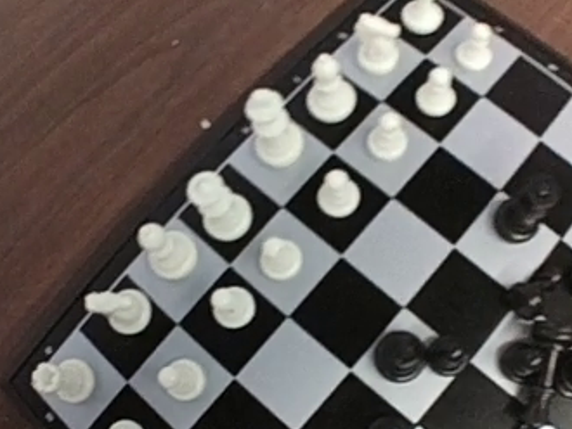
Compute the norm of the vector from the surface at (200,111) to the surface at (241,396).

135 mm.

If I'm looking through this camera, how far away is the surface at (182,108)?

277 mm.

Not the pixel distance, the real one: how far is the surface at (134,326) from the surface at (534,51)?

213 mm.

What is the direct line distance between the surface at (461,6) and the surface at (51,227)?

222 mm.

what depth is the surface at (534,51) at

247 mm.

